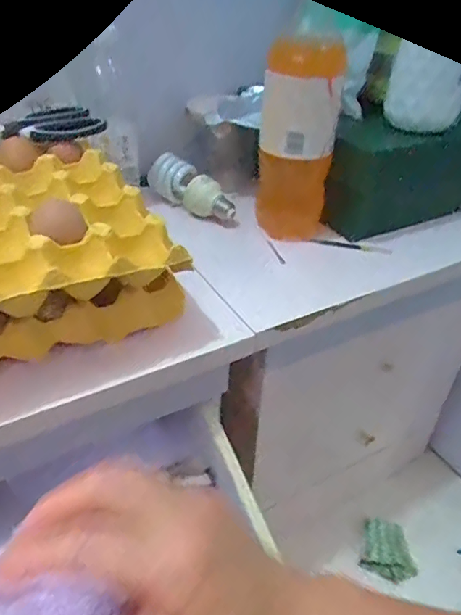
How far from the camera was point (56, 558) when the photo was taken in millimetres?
193

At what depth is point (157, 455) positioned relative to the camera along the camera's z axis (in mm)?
506

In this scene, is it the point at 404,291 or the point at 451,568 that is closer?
the point at 404,291

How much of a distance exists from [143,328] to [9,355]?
4.67 inches

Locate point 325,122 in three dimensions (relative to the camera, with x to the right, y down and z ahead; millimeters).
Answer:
(105, -205, 544)

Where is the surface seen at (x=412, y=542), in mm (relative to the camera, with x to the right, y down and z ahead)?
(299, 385, 803)

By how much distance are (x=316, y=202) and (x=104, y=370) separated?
33.3 cm

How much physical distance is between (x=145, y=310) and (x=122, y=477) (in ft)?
0.827

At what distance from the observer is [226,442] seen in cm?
50.4

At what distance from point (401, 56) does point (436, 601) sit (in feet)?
2.579

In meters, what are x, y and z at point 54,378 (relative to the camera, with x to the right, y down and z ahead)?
(-0.160, 0.065, 0.445)

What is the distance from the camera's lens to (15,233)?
395 millimetres

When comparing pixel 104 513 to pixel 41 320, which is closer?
pixel 104 513

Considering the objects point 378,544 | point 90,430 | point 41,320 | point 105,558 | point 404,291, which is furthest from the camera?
point 378,544

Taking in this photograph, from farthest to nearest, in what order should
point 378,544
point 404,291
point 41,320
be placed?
point 378,544, point 404,291, point 41,320

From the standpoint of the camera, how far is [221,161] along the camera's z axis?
0.695 m

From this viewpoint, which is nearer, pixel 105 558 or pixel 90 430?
pixel 105 558

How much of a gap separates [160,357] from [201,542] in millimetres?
283

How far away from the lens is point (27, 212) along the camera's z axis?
16.30 inches

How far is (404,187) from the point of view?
2.469 ft

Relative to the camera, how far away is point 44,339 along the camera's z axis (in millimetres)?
429

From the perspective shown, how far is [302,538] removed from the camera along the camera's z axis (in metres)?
0.830

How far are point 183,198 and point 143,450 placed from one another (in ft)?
1.087
